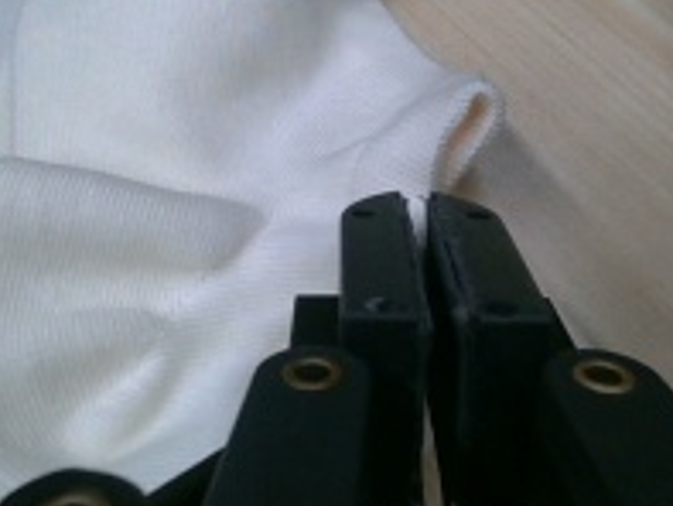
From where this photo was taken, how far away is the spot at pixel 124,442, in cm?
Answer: 9.7
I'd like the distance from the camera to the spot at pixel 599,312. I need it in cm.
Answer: 12.7
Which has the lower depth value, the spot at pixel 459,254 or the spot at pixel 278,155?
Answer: spot at pixel 459,254
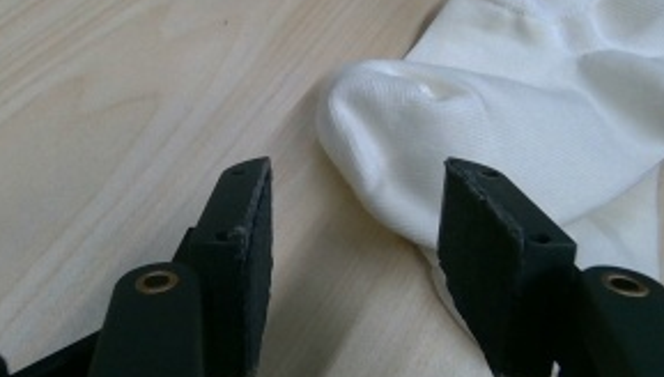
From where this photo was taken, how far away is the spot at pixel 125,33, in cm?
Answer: 15.5
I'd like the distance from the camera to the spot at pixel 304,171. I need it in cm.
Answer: 14.7
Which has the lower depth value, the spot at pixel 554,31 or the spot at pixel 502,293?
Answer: spot at pixel 502,293
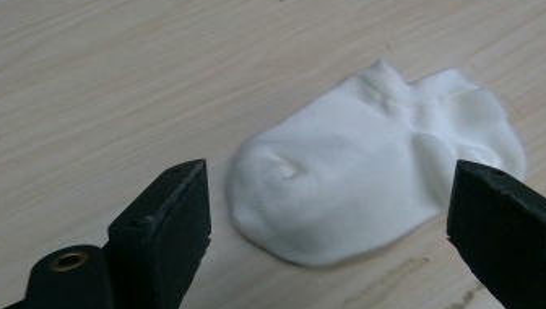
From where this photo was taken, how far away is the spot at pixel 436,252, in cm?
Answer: 15.7
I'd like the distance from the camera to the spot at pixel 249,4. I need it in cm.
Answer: 22.1
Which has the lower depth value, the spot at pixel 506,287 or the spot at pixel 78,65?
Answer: spot at pixel 506,287
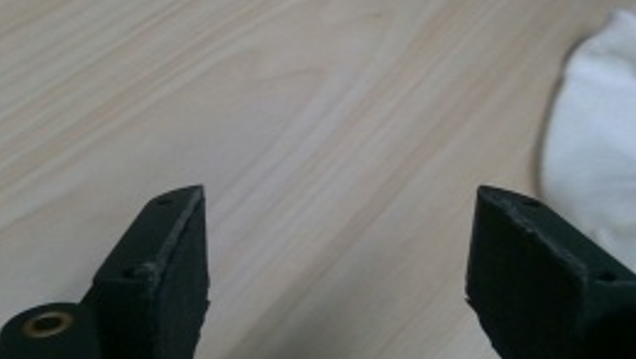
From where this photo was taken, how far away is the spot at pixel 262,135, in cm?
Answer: 16.6
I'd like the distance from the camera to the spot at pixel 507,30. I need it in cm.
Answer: 20.7
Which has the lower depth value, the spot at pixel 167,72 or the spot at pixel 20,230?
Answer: spot at pixel 20,230
